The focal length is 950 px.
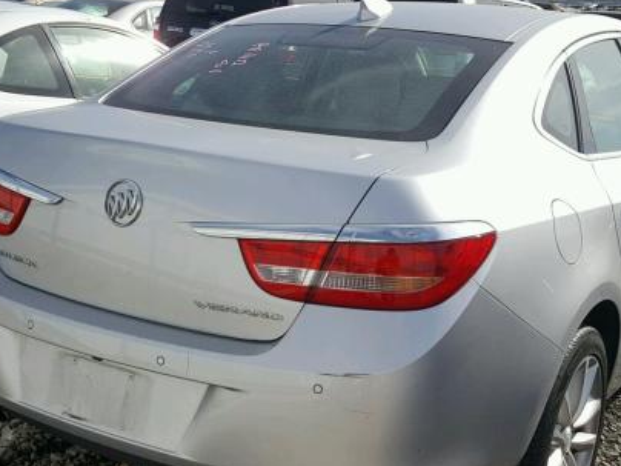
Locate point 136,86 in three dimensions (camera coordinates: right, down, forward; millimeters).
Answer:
(-578, -483, 3188)

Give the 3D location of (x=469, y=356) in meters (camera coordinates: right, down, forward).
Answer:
(0.37, 0.29, 2.22)

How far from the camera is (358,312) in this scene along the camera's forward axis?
2136 millimetres

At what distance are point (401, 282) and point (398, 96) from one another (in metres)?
0.82

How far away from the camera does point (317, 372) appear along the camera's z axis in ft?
6.95

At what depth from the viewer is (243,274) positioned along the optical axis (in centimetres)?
221

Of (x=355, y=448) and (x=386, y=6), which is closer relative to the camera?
(x=355, y=448)

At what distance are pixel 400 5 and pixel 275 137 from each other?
121 centimetres

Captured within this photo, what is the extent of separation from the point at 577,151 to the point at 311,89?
84 centimetres

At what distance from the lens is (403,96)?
2.77m

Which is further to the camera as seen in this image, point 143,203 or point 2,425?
point 2,425

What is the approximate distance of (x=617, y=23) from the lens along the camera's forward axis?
370 cm

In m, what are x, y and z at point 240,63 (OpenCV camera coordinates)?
(-0.23, -0.55, 3.13)

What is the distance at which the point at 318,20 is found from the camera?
11.1ft

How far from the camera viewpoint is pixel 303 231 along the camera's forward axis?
7.11 feet

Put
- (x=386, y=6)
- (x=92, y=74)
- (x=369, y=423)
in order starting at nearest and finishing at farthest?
(x=369, y=423)
(x=386, y=6)
(x=92, y=74)

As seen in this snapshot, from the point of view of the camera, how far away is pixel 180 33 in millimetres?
10935

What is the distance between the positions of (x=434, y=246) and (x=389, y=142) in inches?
18.1

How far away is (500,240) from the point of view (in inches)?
91.2

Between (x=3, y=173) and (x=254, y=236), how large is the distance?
838 mm

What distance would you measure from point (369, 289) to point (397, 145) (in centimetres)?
52

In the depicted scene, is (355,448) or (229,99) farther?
(229,99)

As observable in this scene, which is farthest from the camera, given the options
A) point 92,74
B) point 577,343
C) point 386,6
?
point 92,74
